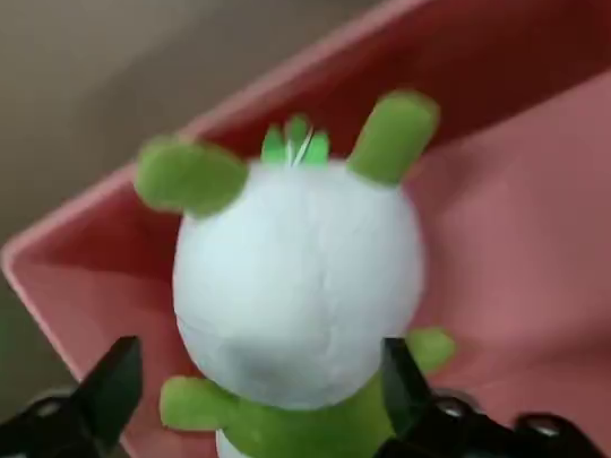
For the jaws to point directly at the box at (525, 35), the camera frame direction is up.
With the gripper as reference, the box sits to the right.
